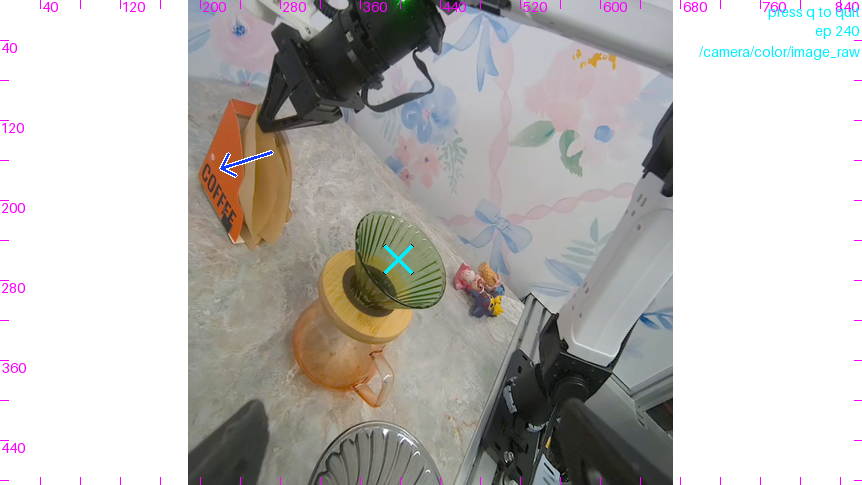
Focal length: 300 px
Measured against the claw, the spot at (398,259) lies left.
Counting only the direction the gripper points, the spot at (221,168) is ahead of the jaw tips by 0.306 m.
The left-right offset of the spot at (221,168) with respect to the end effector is 0.231 m left.
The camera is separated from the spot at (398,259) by 0.316 m.
